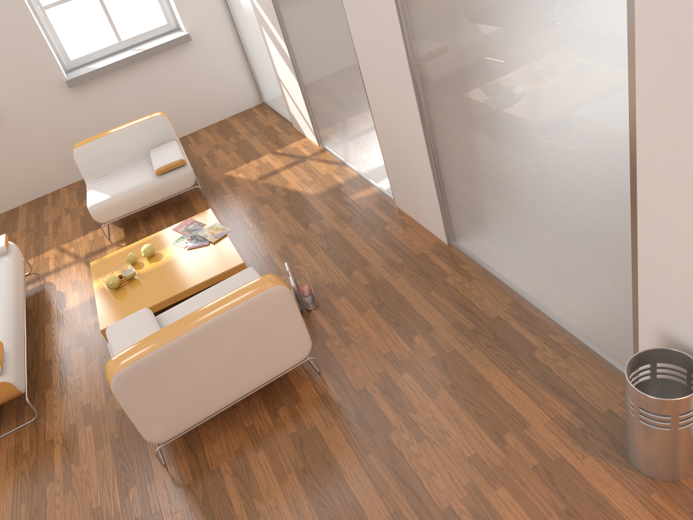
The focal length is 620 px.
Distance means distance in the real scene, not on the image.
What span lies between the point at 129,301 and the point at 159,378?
1.49 m

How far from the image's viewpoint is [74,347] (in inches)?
163

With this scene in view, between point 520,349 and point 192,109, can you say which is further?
point 192,109

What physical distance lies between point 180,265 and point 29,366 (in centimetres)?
117

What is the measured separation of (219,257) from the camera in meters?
4.28

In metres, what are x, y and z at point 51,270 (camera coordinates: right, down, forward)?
(-2.45, 0.08, 5.17)

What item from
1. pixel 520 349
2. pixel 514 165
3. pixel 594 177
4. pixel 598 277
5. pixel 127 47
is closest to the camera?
pixel 594 177

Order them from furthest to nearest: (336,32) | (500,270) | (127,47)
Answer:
(127,47)
(336,32)
(500,270)

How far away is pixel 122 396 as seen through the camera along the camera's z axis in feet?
8.99

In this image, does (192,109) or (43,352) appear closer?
(43,352)

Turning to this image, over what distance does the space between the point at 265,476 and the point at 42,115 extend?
509 centimetres

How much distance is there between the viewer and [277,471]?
9.35ft

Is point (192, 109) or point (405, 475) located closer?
point (405, 475)

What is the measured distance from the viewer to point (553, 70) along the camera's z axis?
227 cm

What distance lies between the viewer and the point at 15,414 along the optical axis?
3.72 m

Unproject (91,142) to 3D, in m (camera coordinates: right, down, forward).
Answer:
(-2.27, -1.04, 5.55)

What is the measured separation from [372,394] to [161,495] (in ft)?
3.61

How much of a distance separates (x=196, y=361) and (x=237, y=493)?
24.5 inches

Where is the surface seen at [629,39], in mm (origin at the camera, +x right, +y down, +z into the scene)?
(846, -659, 1877)

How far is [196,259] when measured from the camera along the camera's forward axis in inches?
171

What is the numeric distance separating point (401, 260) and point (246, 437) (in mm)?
1486

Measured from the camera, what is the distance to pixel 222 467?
2957mm

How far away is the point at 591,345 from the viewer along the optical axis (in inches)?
114
